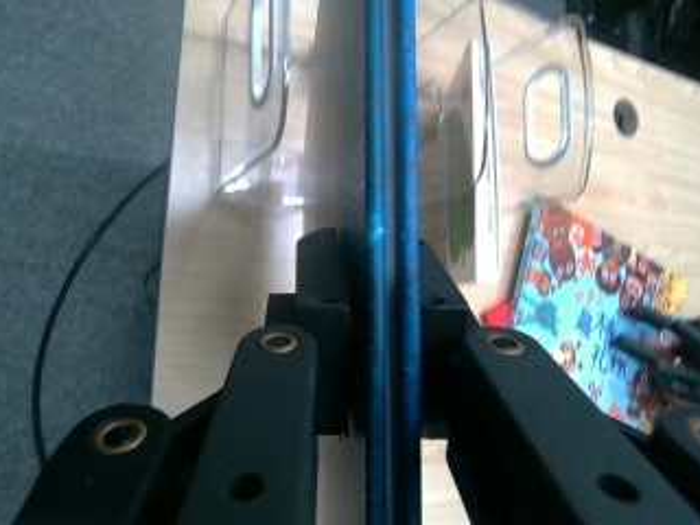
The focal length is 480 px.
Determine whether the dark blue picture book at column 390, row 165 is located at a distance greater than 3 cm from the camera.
yes
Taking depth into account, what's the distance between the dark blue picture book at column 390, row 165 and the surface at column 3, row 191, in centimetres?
98.1 cm
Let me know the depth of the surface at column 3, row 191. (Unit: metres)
0.813 m
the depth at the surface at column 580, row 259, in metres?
0.537 m
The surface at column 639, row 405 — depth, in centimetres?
56.8 cm
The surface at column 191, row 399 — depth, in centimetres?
34.7 cm
